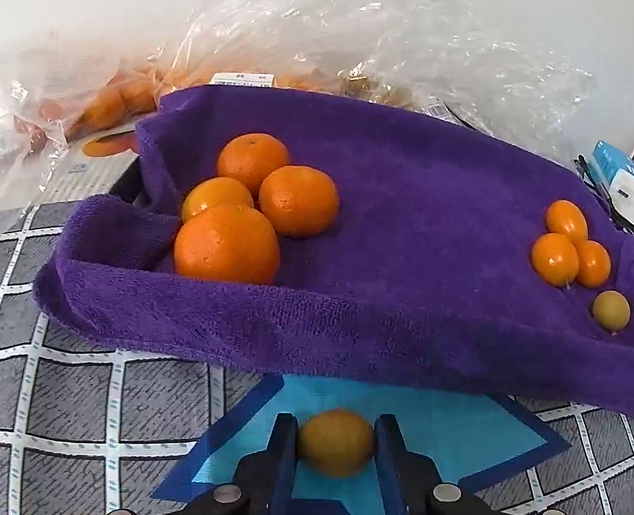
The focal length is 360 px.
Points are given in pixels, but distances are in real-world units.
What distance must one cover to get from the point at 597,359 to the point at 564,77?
31.1cm

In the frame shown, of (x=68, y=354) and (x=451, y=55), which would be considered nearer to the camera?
(x=68, y=354)

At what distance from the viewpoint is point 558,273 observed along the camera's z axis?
0.599 feet

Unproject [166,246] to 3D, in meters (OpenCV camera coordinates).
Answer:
(-0.072, -0.007, 0.164)

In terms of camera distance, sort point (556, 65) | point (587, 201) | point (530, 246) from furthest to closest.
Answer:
1. point (556, 65)
2. point (587, 201)
3. point (530, 246)

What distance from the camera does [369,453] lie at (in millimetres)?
103

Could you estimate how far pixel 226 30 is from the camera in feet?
0.943

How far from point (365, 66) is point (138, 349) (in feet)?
1.050

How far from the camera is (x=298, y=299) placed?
4.52 inches

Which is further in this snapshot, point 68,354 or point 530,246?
point 530,246

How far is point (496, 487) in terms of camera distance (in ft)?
0.356

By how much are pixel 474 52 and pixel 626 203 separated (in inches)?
10.12

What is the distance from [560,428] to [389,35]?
36.2cm

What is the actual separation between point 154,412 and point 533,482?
0.516ft

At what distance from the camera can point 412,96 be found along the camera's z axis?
0.289m

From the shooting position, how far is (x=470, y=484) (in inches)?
4.28

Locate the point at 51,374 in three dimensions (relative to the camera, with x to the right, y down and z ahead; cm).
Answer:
(-11.1, 4.1, 11.4)

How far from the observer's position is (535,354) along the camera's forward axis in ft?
0.399

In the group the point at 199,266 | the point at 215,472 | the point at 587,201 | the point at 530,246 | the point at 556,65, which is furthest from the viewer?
the point at 556,65

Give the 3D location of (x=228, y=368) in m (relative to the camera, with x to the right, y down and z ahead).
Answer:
(-0.034, 0.041, 0.130)

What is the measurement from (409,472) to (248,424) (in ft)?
0.207

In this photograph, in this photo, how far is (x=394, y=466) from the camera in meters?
0.080

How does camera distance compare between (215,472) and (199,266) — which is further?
(199,266)
